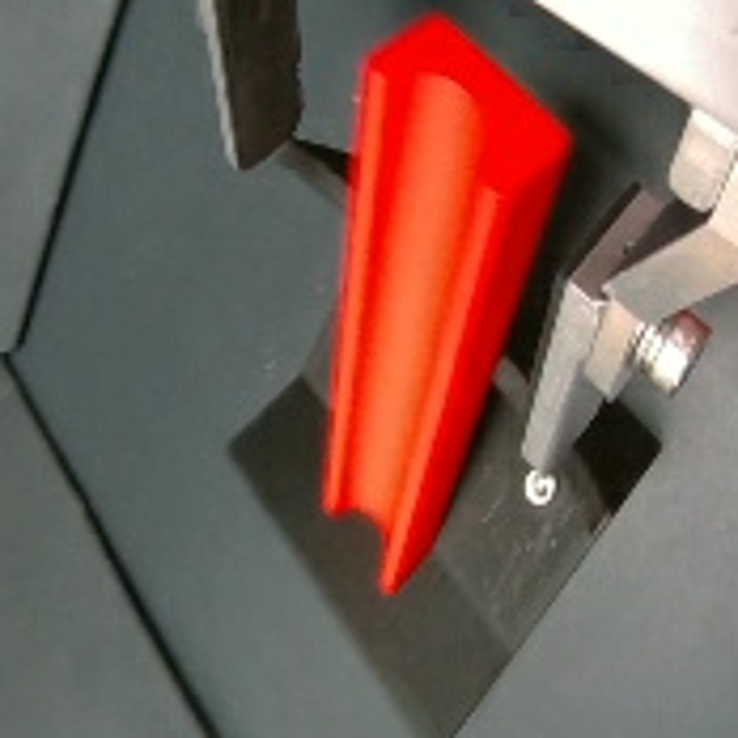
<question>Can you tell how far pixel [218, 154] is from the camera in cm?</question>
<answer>30.7</answer>
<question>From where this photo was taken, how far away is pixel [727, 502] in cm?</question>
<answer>20.6</answer>
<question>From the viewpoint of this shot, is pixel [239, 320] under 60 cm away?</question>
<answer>yes</answer>
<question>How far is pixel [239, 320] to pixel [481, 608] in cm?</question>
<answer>14.6</answer>
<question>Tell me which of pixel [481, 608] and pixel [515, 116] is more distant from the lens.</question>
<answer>pixel [481, 608]</answer>
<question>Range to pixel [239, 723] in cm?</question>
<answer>32.5</answer>
